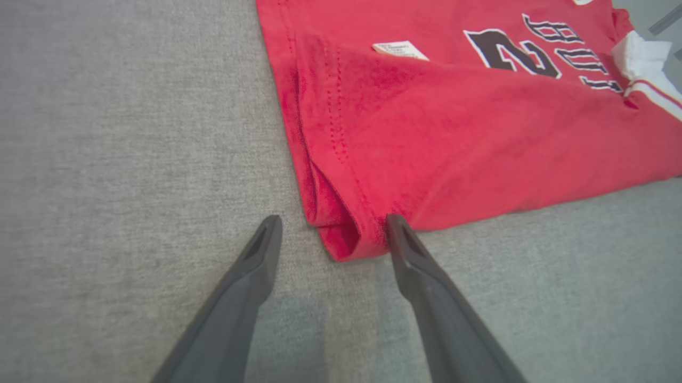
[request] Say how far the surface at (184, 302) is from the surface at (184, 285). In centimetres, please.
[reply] 0.6 centimetres
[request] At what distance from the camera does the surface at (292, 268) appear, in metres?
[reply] 0.105 metres
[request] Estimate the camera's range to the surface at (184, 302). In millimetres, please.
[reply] 90 millimetres
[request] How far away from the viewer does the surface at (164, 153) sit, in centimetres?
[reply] 10.3 centimetres
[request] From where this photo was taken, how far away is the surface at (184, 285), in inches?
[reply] 3.6 inches
